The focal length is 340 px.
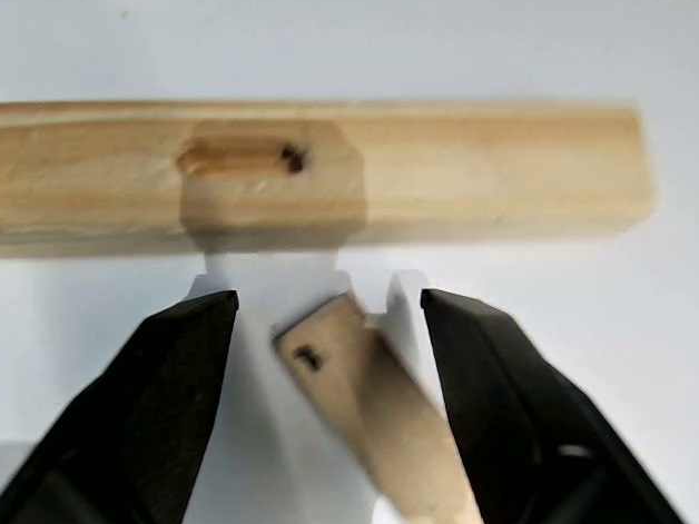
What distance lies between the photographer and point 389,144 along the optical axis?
10.0cm

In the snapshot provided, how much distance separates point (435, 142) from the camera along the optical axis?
4.01 inches

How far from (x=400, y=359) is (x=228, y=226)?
0.063 m

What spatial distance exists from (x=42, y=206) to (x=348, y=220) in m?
0.078

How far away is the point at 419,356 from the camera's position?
0.107 metres

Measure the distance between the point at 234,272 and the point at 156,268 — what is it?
0.023 metres

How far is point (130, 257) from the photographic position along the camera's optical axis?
0.339ft

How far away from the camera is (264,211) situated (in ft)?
0.300

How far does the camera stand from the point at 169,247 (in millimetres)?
101

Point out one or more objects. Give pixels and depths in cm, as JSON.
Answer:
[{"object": "short crossbar", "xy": [364, 395], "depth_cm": 9.7}]

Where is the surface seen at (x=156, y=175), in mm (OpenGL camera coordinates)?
(-51, 23, -89)

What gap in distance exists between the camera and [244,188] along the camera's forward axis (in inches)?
3.60

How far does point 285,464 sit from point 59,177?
9.8cm

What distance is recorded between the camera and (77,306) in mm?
96

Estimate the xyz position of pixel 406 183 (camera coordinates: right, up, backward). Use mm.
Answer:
(16, 23, -98)
